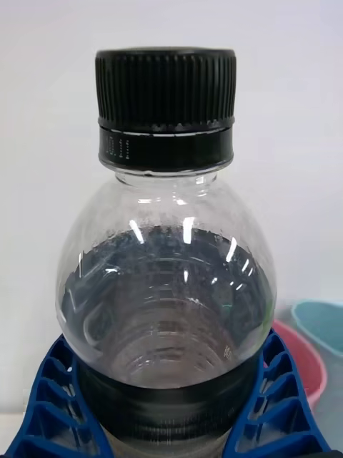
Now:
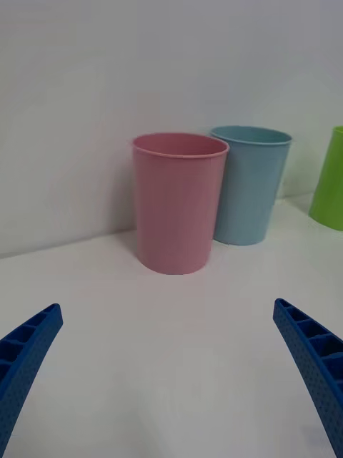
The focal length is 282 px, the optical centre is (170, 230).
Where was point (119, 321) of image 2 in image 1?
out of view
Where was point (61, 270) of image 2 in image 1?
out of view
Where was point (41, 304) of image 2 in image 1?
out of view
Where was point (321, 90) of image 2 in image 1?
out of view
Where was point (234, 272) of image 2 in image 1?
out of view
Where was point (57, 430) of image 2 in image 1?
out of view
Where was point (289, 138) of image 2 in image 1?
out of view
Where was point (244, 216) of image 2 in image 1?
out of view
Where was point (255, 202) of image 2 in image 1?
out of view
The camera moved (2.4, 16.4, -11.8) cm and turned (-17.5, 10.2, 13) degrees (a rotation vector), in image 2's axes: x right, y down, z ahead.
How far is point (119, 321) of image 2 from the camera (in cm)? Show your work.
Same point in image 1: out of view, so can't triangulate
Depth ≈ 41.3 cm
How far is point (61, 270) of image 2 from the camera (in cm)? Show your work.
Same point in image 1: out of view, so can't triangulate
Depth ≈ 51.8 cm
